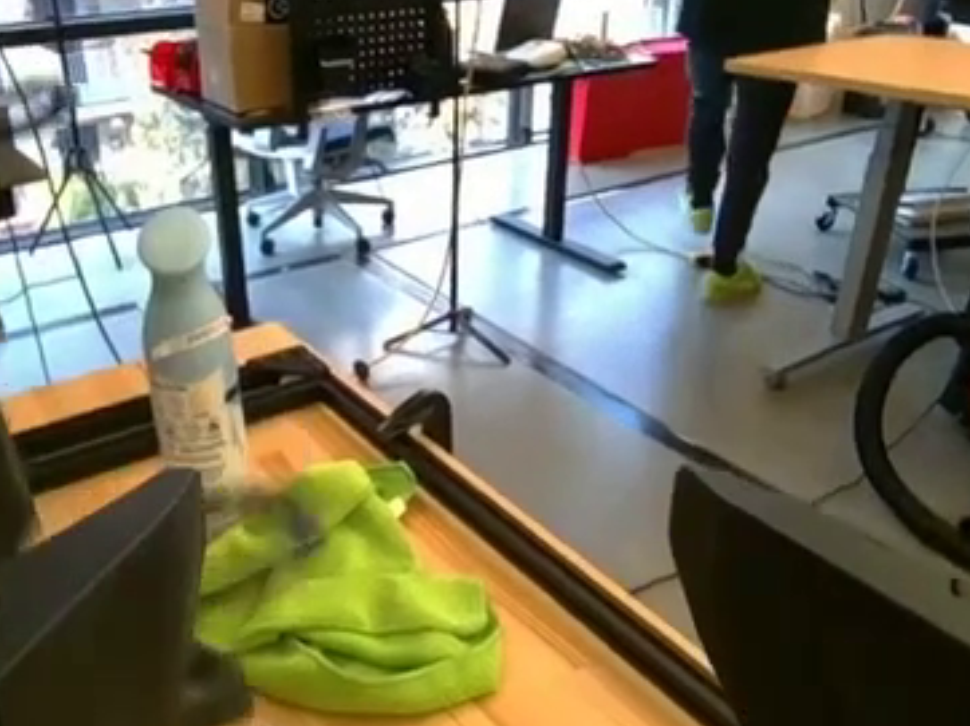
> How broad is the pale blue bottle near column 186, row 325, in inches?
2.2 inches
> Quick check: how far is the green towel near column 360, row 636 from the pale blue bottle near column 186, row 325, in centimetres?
21.7 centimetres
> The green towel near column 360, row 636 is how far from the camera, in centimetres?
51.1 centimetres
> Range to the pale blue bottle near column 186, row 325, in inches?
21.5 inches
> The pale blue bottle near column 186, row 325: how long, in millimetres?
188 millimetres
